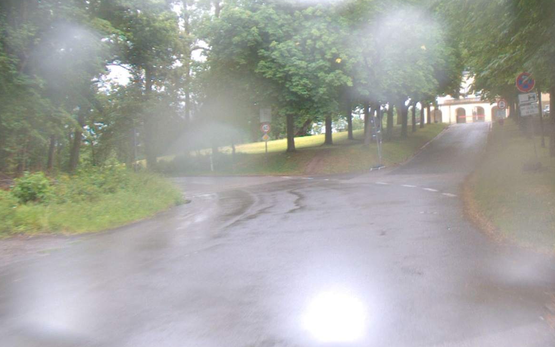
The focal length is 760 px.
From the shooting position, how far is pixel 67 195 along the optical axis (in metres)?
22.4

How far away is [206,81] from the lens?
5059 cm

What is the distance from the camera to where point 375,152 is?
157 ft

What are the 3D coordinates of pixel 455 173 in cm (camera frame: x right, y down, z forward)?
(850, 1, 3616)

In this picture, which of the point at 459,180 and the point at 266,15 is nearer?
the point at 459,180

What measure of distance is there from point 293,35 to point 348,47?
17.5 feet

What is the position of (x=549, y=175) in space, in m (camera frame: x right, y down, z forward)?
(7.60, 0.06, 20.95)

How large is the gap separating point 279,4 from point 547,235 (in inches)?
1442

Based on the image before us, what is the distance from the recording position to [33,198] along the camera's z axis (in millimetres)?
21880

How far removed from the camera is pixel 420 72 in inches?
2137

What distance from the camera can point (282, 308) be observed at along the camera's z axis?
7597 millimetres

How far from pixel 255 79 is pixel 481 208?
100ft

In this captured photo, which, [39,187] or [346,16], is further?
[346,16]

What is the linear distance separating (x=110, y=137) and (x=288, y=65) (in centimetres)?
3245

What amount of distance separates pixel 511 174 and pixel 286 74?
77.0 ft

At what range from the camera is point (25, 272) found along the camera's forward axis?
11363 millimetres

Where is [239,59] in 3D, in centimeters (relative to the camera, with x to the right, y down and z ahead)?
(-223, -648, 4555)

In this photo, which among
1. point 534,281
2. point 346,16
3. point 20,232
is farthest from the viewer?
point 346,16

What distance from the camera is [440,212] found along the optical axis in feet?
56.0

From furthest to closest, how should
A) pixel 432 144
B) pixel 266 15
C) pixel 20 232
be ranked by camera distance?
1. pixel 432 144
2. pixel 266 15
3. pixel 20 232

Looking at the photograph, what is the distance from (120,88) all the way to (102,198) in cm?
4078

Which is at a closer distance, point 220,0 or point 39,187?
point 39,187

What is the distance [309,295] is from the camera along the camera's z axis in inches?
323
